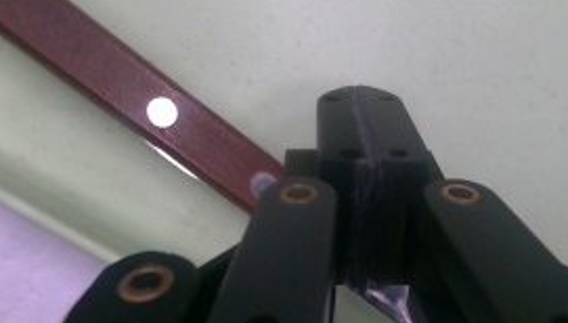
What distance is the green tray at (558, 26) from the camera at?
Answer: Depth: 11.2 cm.
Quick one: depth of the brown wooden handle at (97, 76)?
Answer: Around 10.9 cm.
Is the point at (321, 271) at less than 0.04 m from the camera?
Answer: nope
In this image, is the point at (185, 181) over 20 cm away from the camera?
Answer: nope
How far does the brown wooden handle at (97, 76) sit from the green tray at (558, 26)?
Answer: approx 11.5 cm
